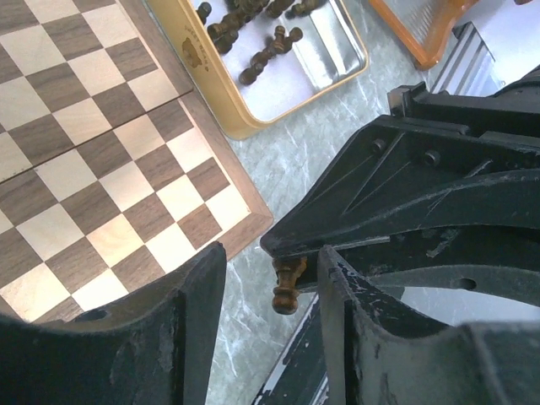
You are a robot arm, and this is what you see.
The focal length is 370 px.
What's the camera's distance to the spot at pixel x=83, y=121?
11.0 inches.
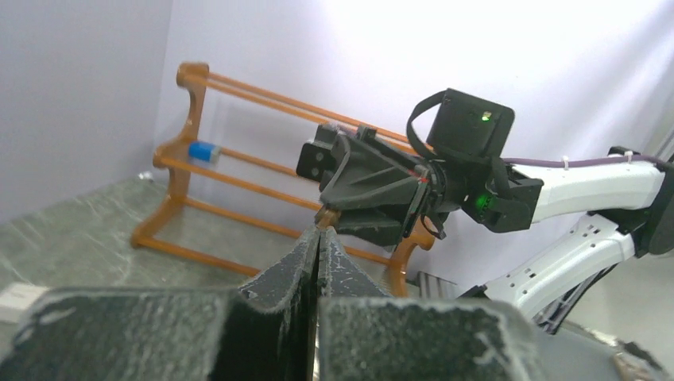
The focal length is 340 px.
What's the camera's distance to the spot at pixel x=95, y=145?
26.0 inches.
